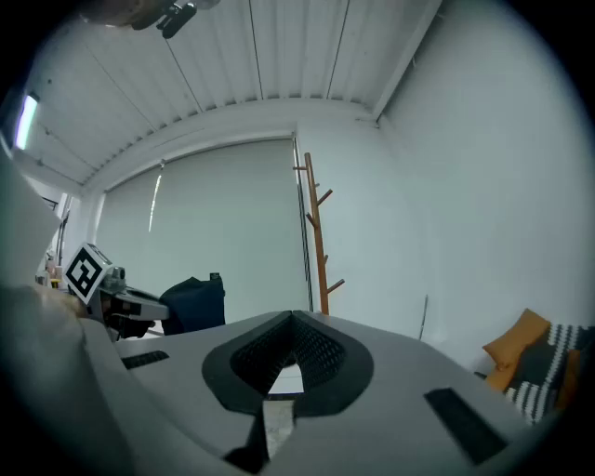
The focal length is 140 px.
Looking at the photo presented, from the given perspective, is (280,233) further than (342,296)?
Yes

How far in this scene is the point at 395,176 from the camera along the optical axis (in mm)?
1061

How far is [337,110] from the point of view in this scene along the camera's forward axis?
3.541 ft

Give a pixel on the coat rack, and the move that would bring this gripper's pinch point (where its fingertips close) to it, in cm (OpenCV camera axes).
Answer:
(319, 241), offset (9.7, -4.0, 48.1)

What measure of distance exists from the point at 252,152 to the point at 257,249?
3.056ft

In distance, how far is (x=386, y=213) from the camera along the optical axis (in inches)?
39.90

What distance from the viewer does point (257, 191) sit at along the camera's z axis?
1.166 metres

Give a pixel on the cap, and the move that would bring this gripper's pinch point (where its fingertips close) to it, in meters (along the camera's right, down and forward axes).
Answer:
(193, 303), offset (-0.166, 0.055, 0.082)

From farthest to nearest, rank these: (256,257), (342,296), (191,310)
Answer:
(256,257) > (342,296) > (191,310)

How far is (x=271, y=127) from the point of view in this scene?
45.75 inches

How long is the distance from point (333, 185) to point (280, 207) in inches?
18.40

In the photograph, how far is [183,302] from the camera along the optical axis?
0.179 m

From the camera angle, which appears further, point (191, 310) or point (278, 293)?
point (278, 293)

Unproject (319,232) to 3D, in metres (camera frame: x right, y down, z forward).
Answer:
(0.090, -0.023, 0.593)

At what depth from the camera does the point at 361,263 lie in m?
0.959

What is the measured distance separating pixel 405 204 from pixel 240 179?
1.484 meters

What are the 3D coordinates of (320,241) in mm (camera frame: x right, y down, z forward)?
(94, 13, 589)

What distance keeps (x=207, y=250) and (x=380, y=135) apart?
78.92 inches

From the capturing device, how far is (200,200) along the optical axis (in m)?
1.137
